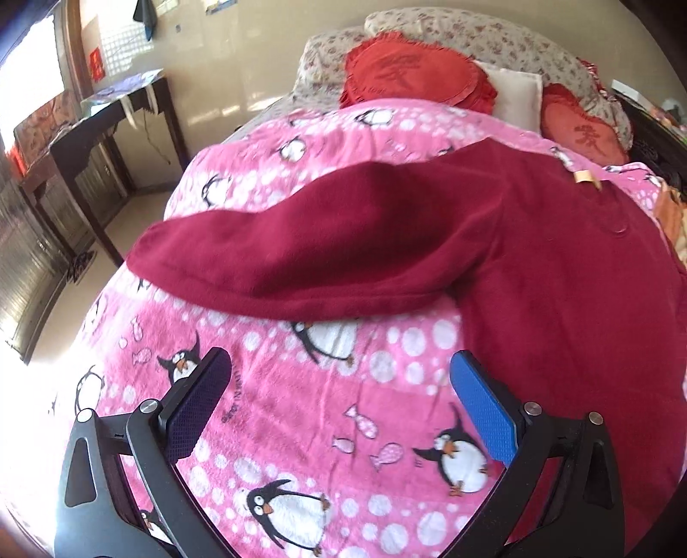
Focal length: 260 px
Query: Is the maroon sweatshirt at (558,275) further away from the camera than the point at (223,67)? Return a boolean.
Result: False
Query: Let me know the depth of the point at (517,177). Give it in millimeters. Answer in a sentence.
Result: The z-distance from the camera to the point at (517,177) is 197 millimeters.
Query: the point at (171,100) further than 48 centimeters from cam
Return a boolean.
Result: True
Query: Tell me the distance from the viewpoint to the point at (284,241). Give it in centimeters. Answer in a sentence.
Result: The camera is separated from the point at (284,241) by 18.7 centimeters.
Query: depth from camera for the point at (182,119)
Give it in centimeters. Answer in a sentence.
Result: From the lens, the point at (182,119) is about 116.8 centimeters away.
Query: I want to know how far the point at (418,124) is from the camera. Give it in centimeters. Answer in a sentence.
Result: The z-distance from the camera to the point at (418,124) is 26.9 centimeters.
